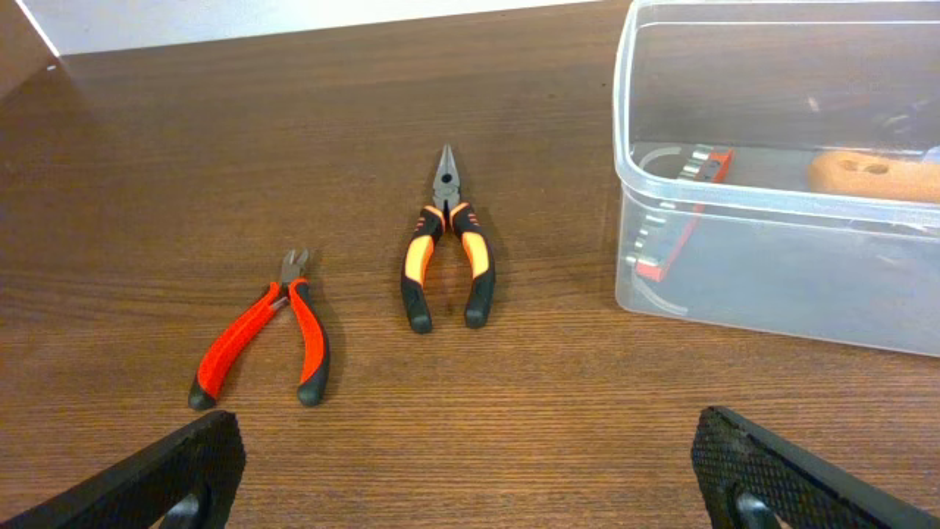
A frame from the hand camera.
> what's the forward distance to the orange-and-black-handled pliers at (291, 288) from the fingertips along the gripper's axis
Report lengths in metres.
0.174 m
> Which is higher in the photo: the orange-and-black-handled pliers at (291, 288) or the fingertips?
the orange-and-black-handled pliers at (291, 288)
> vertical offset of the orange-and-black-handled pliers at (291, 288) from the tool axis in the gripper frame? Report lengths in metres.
0.063 m down
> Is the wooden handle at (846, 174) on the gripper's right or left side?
right
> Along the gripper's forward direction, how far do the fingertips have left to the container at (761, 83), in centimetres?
25.9 cm
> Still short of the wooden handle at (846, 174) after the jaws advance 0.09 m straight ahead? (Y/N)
Y
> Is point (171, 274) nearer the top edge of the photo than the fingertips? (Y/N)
Y
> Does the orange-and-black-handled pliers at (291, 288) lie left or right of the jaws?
left
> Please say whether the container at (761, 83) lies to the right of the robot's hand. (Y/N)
Y
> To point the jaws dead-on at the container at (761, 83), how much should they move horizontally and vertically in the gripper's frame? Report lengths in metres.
0.189 m right and 0.044 m up
